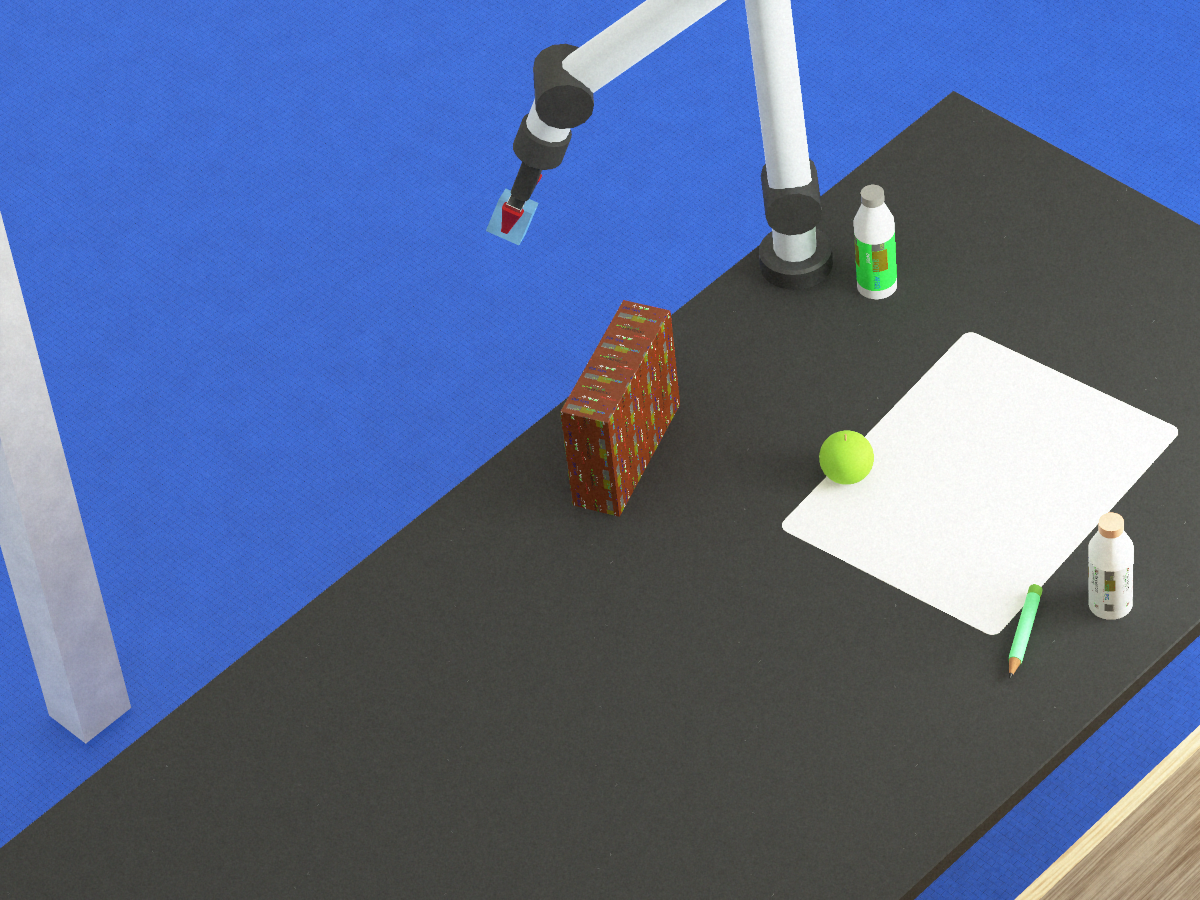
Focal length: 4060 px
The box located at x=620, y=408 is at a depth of 5.0 metres.
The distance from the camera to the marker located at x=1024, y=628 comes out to 4.9 metres.
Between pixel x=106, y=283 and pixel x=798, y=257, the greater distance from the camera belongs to pixel x=106, y=283.
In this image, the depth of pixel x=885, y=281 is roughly 5.3 metres.
